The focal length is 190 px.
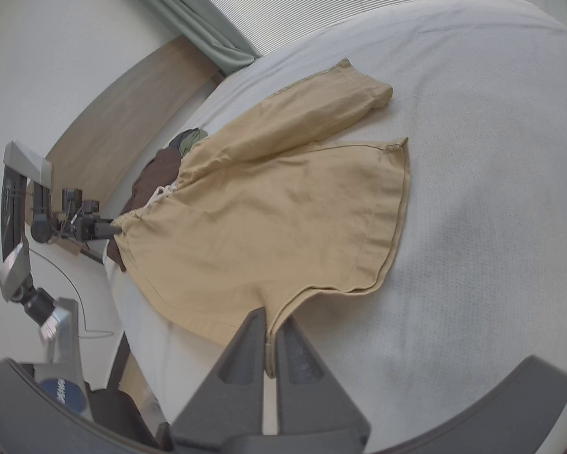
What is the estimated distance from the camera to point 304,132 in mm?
226

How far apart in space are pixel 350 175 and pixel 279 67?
633mm

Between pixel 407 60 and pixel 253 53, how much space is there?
46.96 inches

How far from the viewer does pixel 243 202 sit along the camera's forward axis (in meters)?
0.231

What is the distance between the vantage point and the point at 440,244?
0.113m

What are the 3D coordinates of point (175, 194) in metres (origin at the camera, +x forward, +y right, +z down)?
(0.328, -0.207, -0.060)

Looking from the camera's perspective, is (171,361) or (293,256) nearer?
(293,256)

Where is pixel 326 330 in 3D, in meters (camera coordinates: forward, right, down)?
(0.130, 0.032, 0.075)

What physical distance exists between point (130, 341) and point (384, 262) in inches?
16.10

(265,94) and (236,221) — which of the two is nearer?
(236,221)

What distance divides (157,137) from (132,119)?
176 millimetres

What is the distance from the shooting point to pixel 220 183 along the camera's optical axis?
0.949 ft

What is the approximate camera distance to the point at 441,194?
12.5 centimetres

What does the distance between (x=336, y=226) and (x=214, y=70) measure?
152.8 cm

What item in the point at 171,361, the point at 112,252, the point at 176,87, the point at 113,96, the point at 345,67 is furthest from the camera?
the point at 176,87

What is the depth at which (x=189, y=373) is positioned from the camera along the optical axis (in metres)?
0.168

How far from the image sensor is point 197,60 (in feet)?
3.078

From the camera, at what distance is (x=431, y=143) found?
0.145m

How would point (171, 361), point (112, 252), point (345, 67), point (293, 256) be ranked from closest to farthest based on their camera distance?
1. point (293, 256)
2. point (171, 361)
3. point (345, 67)
4. point (112, 252)

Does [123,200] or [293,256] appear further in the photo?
[123,200]

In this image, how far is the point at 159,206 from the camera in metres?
0.338

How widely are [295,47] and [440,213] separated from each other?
970 millimetres

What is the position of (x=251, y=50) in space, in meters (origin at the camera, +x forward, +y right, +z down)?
(0.924, -0.188, -1.144)
